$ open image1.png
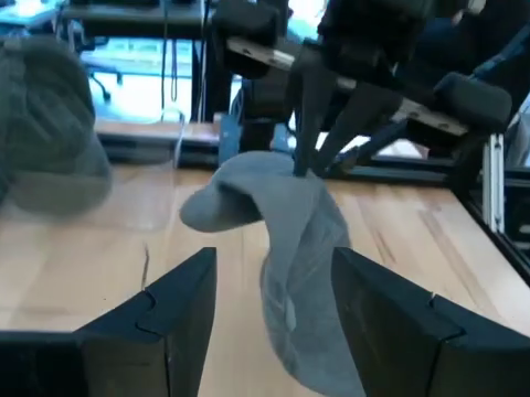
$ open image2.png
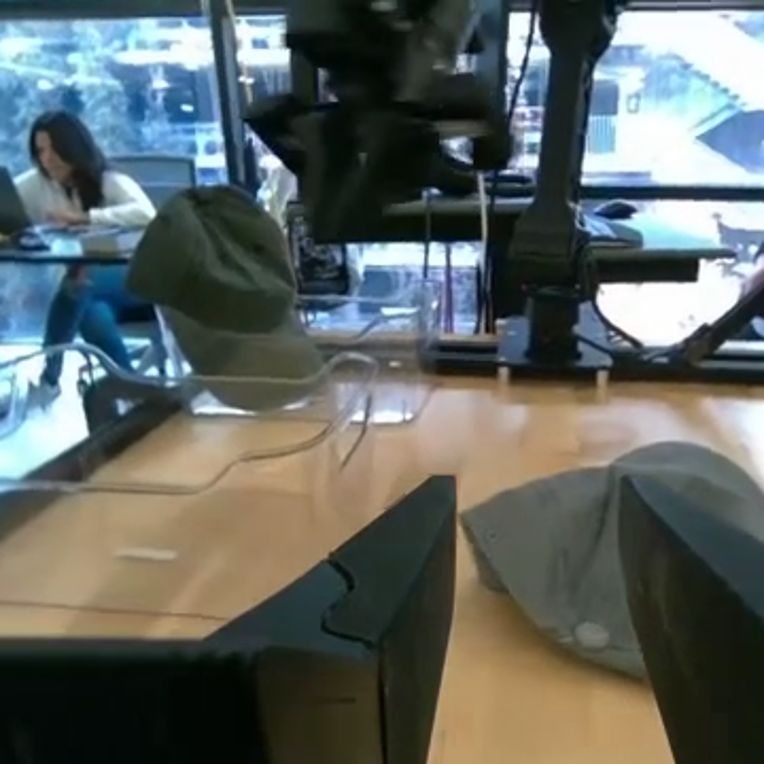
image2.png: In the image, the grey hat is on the right.
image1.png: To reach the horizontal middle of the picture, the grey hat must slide right.
